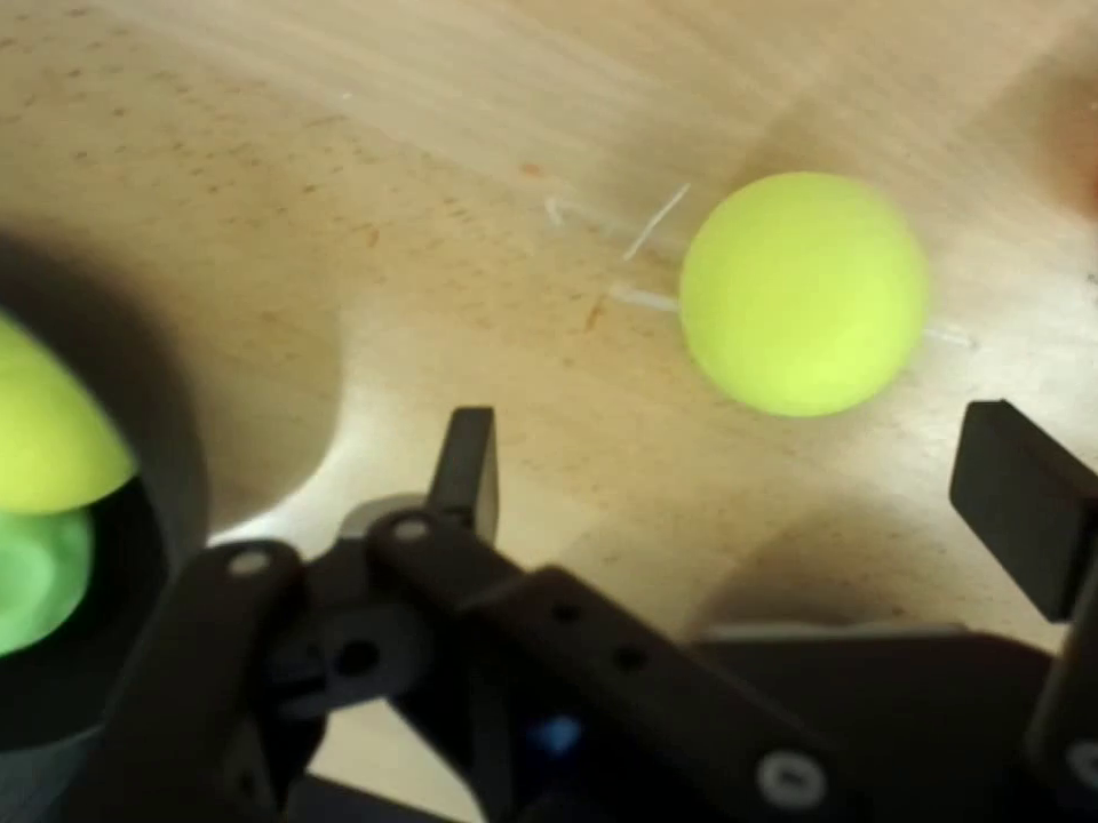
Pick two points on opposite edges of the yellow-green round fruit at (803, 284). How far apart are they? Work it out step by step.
Actual size ≈ 5.6 cm
Edge pixels: (803, 173), (803, 415)
Size in pixels = 415 − 173 = 242 px
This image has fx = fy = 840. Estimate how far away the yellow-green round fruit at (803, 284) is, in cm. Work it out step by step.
Distance from the camera = focal length × actual size ÷ size in pixels = 840 × 5.6 ÷ 242 = 19.4 cm
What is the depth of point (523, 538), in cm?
28.1
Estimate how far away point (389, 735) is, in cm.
32.3
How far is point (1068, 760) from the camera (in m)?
0.07
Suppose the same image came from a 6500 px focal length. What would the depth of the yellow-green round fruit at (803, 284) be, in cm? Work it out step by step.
Distance from the camera = focal length × actual size ÷ size in pixels = 6500 × 5.6 ÷ 242 = 150.4 cm
